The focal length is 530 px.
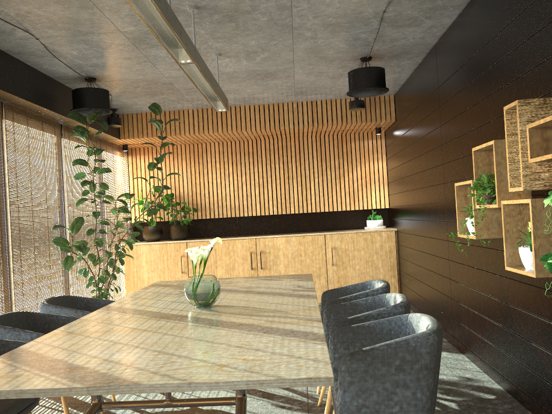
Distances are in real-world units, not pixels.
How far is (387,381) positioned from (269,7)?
11.1 ft

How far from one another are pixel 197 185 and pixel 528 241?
23.9ft

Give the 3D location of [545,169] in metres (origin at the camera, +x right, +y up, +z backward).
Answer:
(1.72, 0.24, -3.44)

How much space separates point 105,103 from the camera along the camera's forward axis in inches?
262

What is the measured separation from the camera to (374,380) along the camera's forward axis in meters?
2.97

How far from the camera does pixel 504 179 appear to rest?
12.8 ft

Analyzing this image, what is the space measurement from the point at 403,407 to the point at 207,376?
4.13ft

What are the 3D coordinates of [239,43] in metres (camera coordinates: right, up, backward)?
(-0.39, 1.76, -5.76)

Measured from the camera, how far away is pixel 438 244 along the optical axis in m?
6.56

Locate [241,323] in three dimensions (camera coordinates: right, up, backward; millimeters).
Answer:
(-229, -764, -3492)

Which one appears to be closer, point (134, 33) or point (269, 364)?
point (269, 364)

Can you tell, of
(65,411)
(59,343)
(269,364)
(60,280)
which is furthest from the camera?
(60,280)

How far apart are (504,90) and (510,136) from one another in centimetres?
78

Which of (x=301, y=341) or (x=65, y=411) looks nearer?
(x=301, y=341)

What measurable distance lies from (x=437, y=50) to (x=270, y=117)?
3.43 meters

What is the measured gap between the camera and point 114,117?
8.51 m

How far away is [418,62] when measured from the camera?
273 inches

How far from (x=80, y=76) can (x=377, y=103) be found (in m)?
4.68

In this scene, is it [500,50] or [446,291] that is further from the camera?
[446,291]

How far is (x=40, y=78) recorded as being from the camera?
6.29m

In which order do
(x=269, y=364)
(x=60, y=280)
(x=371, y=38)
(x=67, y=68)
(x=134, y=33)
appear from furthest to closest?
(x=60, y=280) → (x=67, y=68) → (x=371, y=38) → (x=134, y=33) → (x=269, y=364)

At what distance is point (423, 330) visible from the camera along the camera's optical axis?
10.8 ft

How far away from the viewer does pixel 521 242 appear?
3791mm
